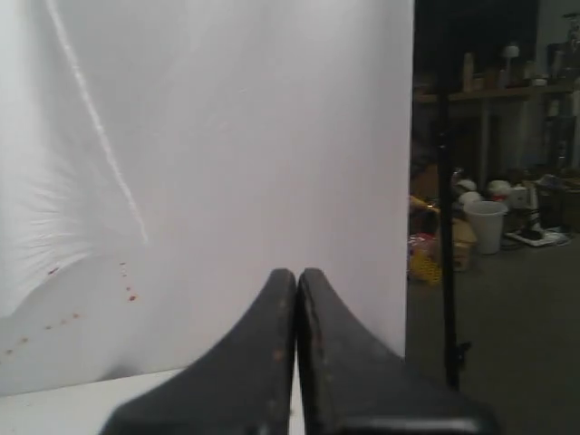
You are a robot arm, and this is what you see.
Measured from the camera, pixel 199,177 is 67 centimetres away.
Between pixel 566,206 and pixel 348,237, the more distant from the lens is pixel 566,206.
Out of pixel 269,363 and pixel 514,103, closest to the camera is pixel 269,363.
Measured in 3D, the distance from pixel 514,103 to pixel 566,206 is 94 centimetres.
The photo places pixel 197,285 at a depth of 73 centimetres.
Pixel 348,237 lies at a distance from pixel 96,382 of about 48 centimetres.
Pixel 96,382 has a depth from the camera of 75 centimetres.
Pixel 269,363 and pixel 199,177 sit about 62 centimetres from each other.
